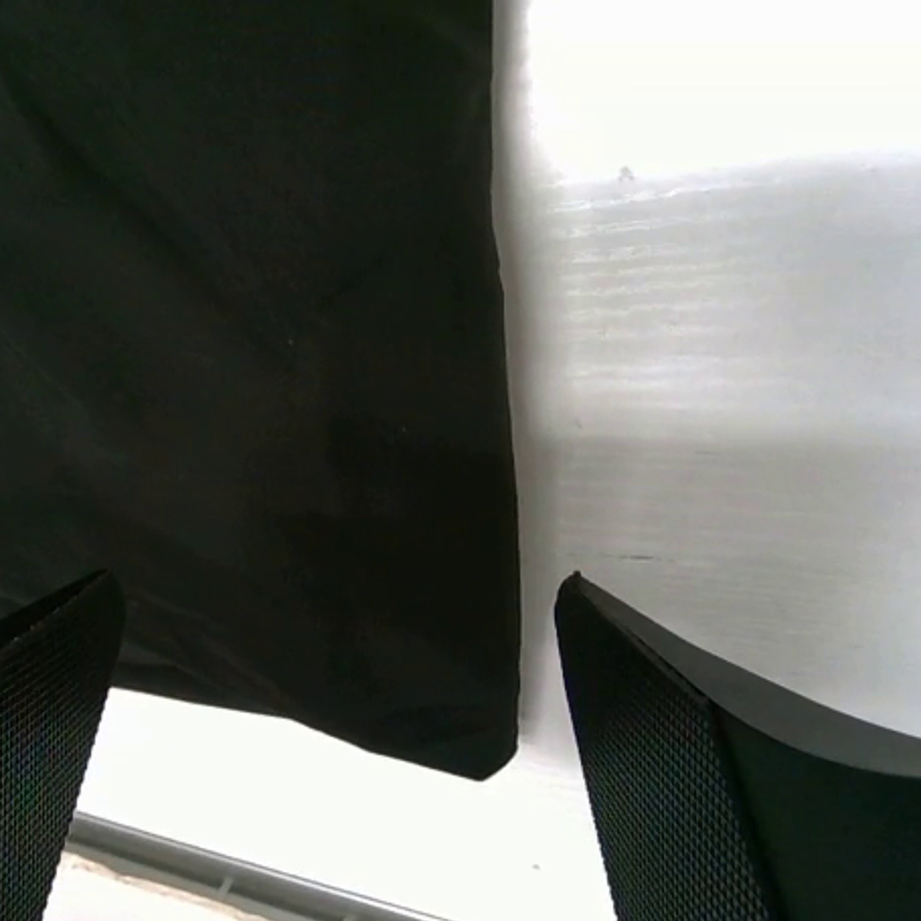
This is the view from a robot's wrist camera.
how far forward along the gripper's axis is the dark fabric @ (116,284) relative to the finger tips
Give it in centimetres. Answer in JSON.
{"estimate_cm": 6.8}
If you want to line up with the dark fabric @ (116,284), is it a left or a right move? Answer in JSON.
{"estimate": "left"}
